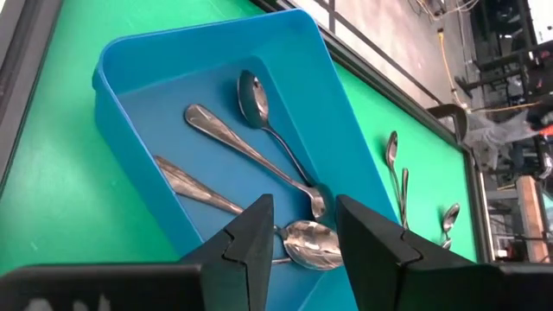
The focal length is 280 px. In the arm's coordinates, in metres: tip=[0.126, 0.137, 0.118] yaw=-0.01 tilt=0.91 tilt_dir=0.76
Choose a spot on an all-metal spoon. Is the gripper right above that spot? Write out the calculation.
All-metal spoon: at (200, 117)
Spot straight below the gripper: (172, 215)
Error right in the picture ≈ 0.013 m
Error up in the picture ≈ 0.077 m
Picture right, in the arm's axes = (cos(yaw), sin(yaw)) = (cos(-0.01), sin(-0.01)) = (1.000, -0.010)
Picture up, in the arm's axes = (-sin(yaw), cos(yaw)) = (0.010, 1.000)
Move = error right × picture right + error up × picture up = 0.013 × (1.000, -0.010) + 0.077 × (0.010, 1.000) = (0.014, 0.077) m
Target = tip + move = (0.126, 0.137) + (0.014, 0.077) = (0.140, 0.214) m
Distance to move = √(0.014² + 0.077²) = 0.078 m
Lined up (within 0.02 m)? 0.078 ≥ 0.02, so no
